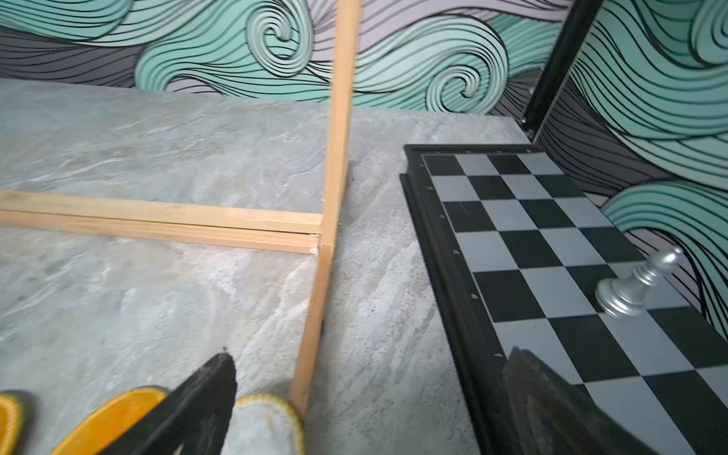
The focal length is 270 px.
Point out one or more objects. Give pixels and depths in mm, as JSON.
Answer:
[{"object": "felt insole", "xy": [260, 438], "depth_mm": 167}]

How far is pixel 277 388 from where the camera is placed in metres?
0.19

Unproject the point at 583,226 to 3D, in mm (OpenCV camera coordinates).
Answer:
(216, -1, 269)

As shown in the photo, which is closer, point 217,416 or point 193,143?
point 217,416

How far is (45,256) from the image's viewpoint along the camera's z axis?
0.810 ft

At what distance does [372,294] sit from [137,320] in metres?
0.19

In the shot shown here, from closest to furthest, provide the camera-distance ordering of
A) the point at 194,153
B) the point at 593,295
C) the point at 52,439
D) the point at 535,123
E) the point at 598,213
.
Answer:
the point at 52,439
the point at 593,295
the point at 598,213
the point at 194,153
the point at 535,123

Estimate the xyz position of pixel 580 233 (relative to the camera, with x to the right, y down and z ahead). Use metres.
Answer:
(0.206, 0.006, 0.260)

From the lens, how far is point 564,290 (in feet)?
0.69

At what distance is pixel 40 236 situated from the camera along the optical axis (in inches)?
10.27

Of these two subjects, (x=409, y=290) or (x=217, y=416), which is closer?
(x=217, y=416)

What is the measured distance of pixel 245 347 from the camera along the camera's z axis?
20.4 centimetres

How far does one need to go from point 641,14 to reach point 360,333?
18.47 inches

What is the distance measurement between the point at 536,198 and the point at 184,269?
35.8 cm

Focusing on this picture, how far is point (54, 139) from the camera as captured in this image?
37.9 cm

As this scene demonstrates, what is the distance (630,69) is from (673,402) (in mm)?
359

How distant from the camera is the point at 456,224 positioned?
0.26 m

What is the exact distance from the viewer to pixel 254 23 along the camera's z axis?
470 millimetres
